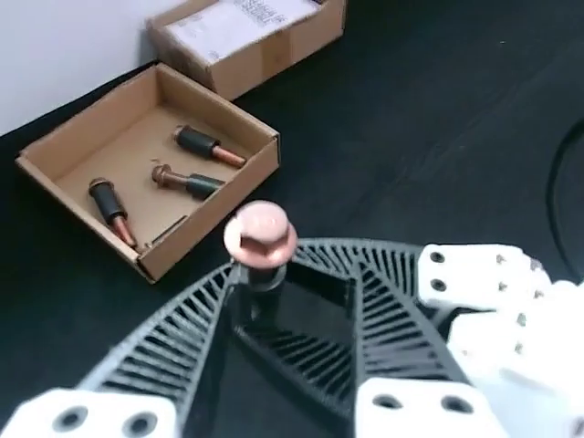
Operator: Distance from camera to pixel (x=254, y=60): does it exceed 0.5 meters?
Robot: no
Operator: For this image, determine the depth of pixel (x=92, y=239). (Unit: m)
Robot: 0.324 meters
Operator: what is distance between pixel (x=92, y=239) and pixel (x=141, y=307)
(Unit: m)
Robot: 0.074 meters
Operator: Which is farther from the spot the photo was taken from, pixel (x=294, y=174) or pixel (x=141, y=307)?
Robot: pixel (x=294, y=174)
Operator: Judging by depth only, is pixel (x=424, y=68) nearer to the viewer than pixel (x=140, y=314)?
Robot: no
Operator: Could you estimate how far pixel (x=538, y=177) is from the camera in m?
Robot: 0.377 meters
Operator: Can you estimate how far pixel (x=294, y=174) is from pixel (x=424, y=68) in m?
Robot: 0.215 meters
